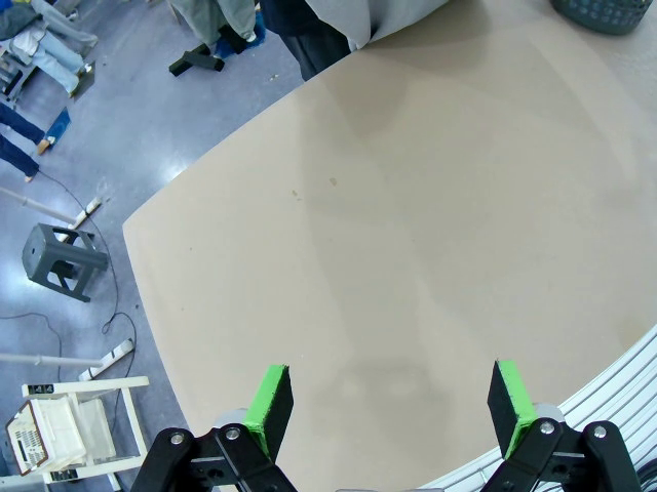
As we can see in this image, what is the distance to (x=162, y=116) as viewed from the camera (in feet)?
6.310

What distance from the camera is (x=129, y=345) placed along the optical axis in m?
1.598

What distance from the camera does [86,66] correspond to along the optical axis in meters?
2.408

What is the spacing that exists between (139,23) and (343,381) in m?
3.220

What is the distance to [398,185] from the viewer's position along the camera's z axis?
1.523 feet

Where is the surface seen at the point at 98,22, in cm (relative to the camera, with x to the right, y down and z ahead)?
(-232.7, -231.7, 271.0)

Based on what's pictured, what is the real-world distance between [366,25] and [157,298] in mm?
527

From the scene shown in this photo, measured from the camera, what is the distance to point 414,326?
41.8 cm

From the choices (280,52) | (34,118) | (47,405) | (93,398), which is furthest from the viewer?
(34,118)

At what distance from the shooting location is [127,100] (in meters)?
2.093

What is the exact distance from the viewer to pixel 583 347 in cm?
34.8

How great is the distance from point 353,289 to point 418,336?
9.7 centimetres

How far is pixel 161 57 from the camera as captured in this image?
6.879 ft

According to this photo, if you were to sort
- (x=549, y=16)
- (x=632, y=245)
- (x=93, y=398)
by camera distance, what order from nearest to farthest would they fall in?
(x=632, y=245) → (x=549, y=16) → (x=93, y=398)

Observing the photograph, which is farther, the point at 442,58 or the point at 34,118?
the point at 34,118

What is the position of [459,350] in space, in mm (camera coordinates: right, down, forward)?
(150, 113, 396)

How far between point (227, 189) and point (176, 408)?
1.339m

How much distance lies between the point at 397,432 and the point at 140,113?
2.310 metres

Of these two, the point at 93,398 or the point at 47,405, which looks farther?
the point at 93,398

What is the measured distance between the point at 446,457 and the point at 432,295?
0.638 feet

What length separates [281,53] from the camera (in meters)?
1.751

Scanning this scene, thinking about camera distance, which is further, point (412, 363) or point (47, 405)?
point (47, 405)

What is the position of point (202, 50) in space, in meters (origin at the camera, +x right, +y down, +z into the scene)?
(-0.749, -1.197, 1.908)
